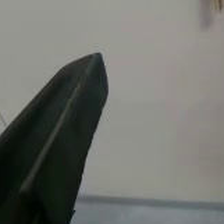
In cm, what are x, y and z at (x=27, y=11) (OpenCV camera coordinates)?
(-9.9, -12.3, 58.7)

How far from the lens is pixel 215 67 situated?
57.0 cm

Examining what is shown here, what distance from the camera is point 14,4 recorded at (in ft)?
1.919

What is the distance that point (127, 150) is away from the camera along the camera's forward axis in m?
0.746

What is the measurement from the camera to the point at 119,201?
0.950 meters

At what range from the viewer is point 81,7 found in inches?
22.02

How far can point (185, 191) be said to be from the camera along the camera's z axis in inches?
31.34

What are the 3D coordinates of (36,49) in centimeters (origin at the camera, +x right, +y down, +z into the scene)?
(-9.3, -8.3, 63.0)

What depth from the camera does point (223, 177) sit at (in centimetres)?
74.3

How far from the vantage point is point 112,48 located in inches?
23.34

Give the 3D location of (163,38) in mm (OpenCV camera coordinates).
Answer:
(63, -92, 558)

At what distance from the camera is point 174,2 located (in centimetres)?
51.4
